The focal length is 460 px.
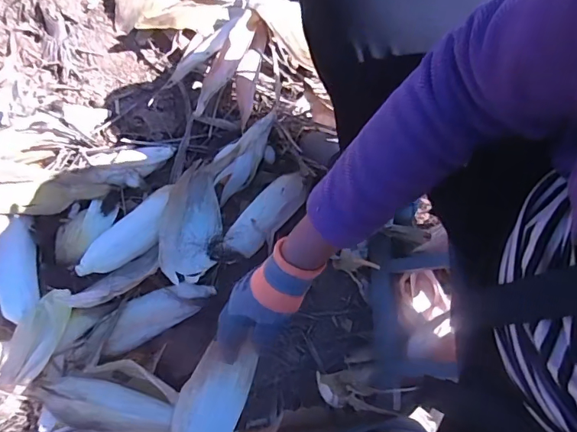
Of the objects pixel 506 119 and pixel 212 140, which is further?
pixel 212 140

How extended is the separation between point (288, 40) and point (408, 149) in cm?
43.7

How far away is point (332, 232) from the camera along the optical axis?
0.424m

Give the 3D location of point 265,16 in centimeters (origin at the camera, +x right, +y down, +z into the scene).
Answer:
(-3.6, -30.9, 71.2)

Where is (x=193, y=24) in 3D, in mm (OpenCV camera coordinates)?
(-161, -327, 777)

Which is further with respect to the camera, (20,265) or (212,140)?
(212,140)

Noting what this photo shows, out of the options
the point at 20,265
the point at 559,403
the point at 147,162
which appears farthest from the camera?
the point at 147,162

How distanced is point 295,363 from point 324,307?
10.3 centimetres

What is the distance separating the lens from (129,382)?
2.162 ft

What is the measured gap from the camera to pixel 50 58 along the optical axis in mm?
786

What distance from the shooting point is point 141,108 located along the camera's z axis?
77.9 cm

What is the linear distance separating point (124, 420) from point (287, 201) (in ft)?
1.286

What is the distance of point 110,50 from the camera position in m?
0.798

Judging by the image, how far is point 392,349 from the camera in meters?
0.746

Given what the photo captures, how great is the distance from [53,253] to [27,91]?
1.042 feet

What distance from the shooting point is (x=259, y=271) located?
1.584 feet

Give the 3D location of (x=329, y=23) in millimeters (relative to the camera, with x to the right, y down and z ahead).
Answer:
(41, -194, 465)

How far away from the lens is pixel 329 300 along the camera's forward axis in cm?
77.4

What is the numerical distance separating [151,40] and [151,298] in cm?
44.0

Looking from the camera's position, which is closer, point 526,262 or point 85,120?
point 526,262

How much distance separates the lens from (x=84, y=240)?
705 millimetres

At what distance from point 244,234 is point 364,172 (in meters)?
0.356

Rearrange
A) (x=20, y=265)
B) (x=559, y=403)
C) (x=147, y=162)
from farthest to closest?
(x=147, y=162) > (x=20, y=265) > (x=559, y=403)
